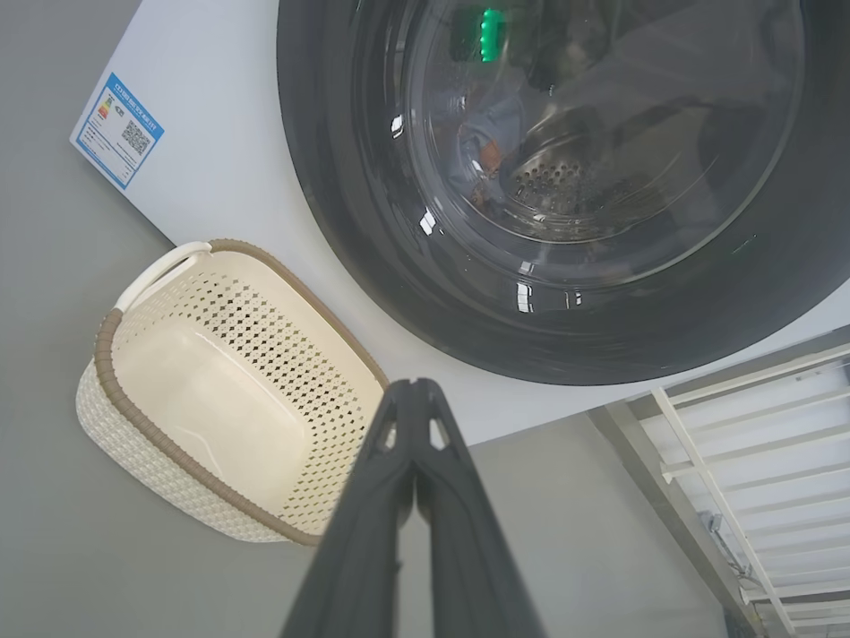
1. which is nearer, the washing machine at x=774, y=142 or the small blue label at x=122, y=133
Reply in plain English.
In the depth comparison of the washing machine at x=774, y=142 and the small blue label at x=122, y=133, the closer one is the washing machine.
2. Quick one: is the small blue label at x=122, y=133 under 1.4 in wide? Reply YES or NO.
NO
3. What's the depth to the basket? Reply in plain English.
In camera coordinates, the basket has a depth of 20.2 in.
